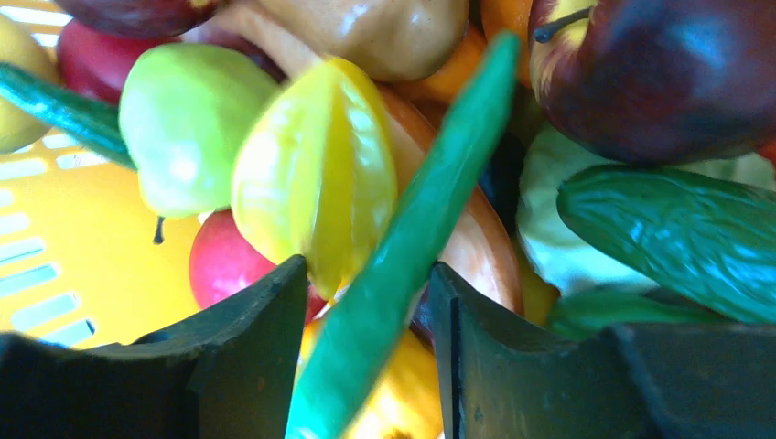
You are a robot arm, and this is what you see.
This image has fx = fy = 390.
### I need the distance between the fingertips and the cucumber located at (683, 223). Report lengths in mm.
99

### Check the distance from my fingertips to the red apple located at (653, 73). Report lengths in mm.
104

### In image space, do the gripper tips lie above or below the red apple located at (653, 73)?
below

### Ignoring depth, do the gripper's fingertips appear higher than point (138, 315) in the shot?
yes

